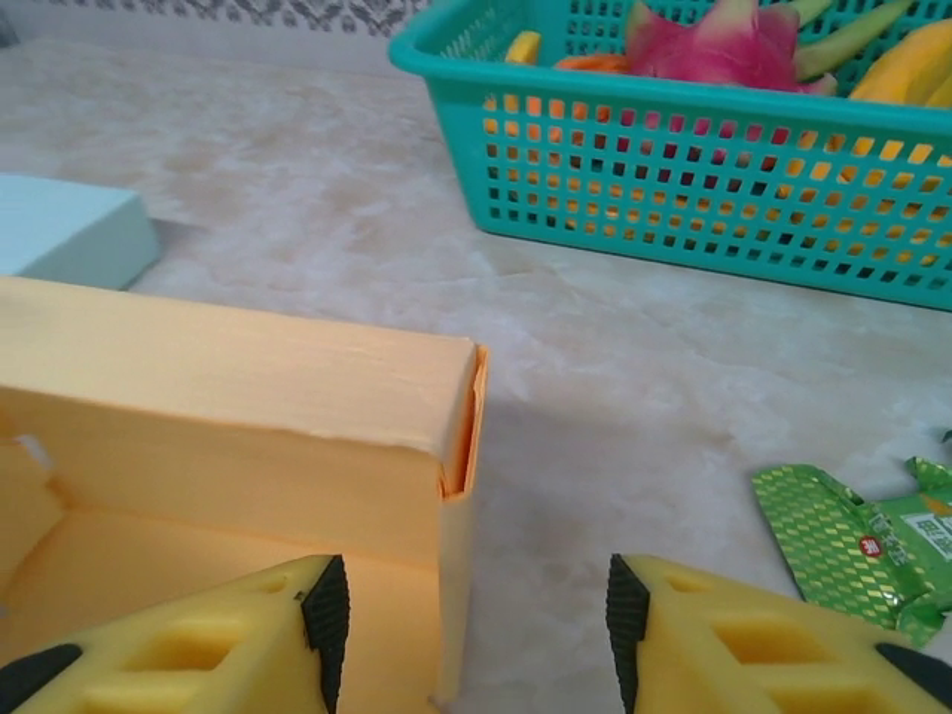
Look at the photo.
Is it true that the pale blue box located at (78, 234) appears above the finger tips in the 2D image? Yes.
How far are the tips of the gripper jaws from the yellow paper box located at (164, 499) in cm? 14.4 centimeters.
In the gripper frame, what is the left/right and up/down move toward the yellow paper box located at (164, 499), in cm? Left: 10.3 centimeters; down: 5.2 centimeters.
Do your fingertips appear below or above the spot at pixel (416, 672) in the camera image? Above.
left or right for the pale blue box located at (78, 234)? Left.
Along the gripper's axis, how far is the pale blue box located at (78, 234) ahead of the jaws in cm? 20.6 centimeters.
